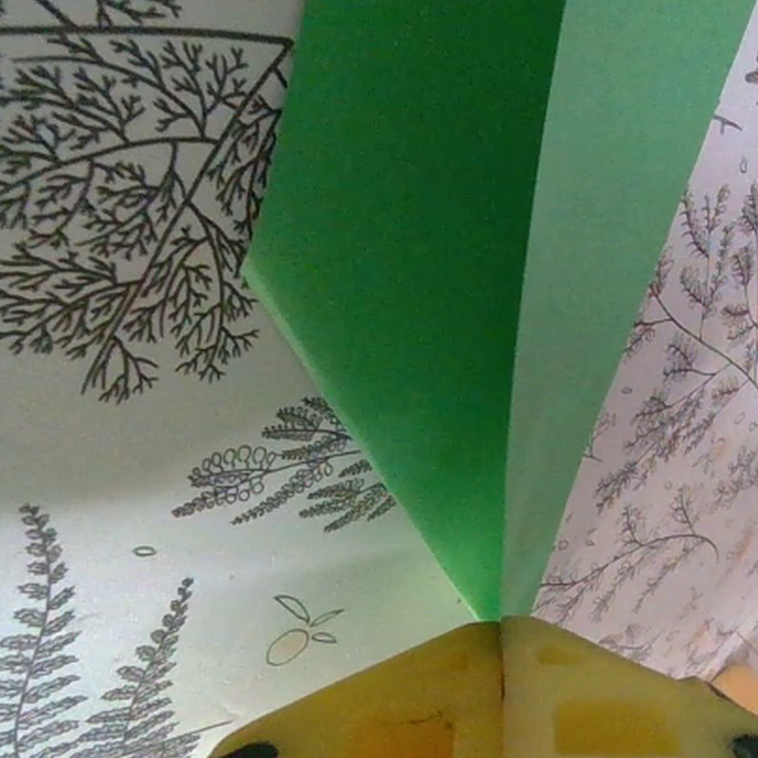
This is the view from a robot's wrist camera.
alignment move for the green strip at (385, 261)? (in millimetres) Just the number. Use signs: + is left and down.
(16, -45)
